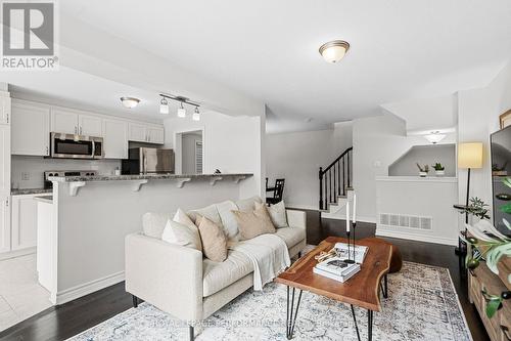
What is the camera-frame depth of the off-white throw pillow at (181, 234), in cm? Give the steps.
Opposite edges: (162, 232), (201, 246)
Real size parallel to the image plane ≈ 35.0 cm
Size in the image = √((201 - 162)² + (246 - 232)²) = 41 px
Focal length ≈ 250 px
Distance = focal length × real size / size in the image = 250 × 35.0 / 41 = 213.4 cm
